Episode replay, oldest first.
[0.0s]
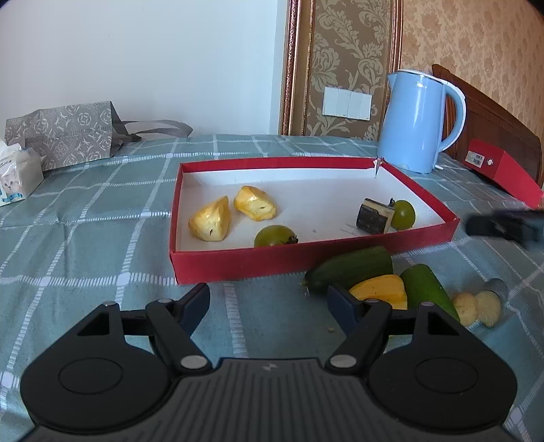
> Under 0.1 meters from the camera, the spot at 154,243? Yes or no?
No
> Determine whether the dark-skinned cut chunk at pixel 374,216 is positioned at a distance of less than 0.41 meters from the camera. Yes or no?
Yes
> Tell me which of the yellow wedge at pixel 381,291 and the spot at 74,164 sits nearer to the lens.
The yellow wedge at pixel 381,291
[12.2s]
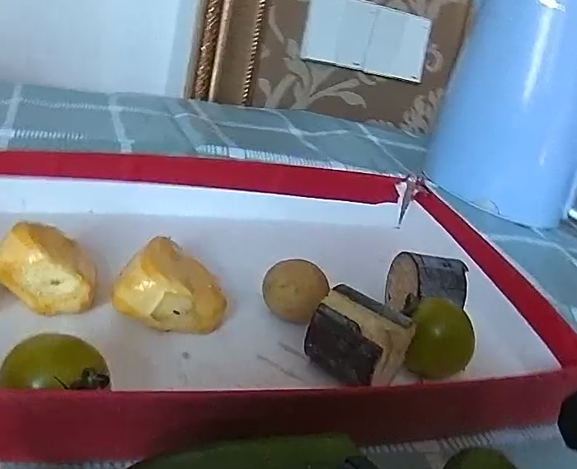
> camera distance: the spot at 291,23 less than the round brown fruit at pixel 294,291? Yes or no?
No
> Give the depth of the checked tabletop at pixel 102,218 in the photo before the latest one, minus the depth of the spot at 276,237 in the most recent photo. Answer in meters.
-0.095 meters
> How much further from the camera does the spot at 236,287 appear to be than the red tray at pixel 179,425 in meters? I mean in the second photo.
0.118 meters
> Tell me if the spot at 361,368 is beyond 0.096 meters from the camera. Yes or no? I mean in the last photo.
Yes
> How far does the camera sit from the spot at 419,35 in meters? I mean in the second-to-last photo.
0.650 meters
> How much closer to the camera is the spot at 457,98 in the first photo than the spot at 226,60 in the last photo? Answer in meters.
0.298 meters
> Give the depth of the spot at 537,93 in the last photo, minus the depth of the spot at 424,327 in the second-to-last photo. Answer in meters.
0.449 meters
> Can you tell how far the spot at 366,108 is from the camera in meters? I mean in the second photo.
0.812 meters
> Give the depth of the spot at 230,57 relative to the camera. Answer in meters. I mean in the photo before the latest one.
0.639 meters
